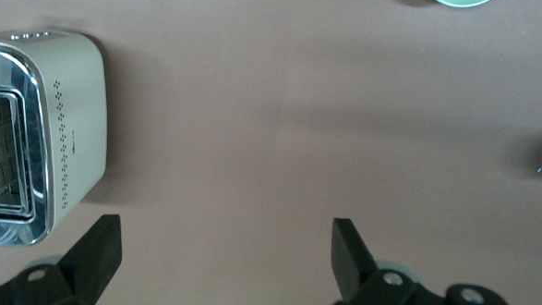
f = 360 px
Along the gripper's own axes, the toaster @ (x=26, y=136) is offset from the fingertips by 23.7 centimeters left, 0.4 centimeters up and 22.9 centimeters forward.
